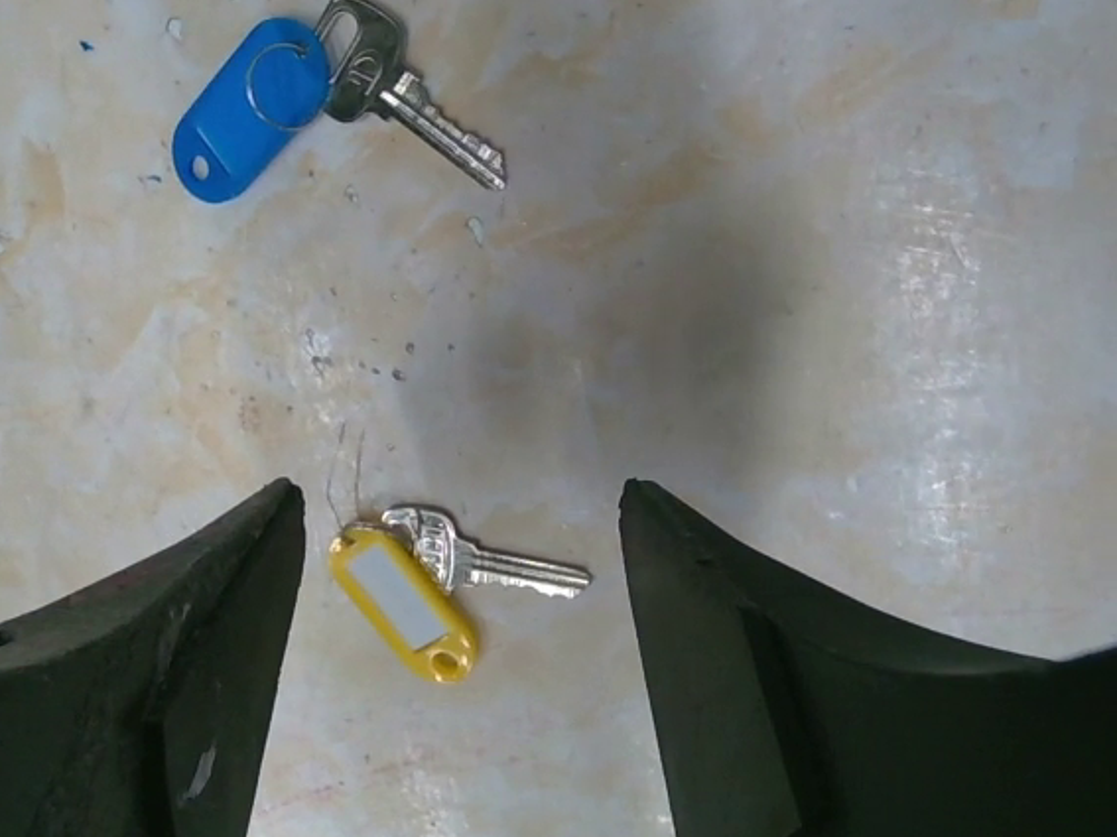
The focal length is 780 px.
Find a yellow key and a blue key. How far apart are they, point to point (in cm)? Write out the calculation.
Yellow key: pixel (422, 627), depth ≈ 19.7 cm
Blue key: pixel (270, 91), depth ≈ 16.6 cm
Offset in the image plane ≈ 12.9 cm
Depth offset = 19.7 − 16.6 = 3.1 cm
Distance = √(offset in the image plane² + depth offset²) = √(12.9² + 3.1²) = 13.3 cm
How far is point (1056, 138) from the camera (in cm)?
13.3
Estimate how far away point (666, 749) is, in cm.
11.7
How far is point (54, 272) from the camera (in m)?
0.204
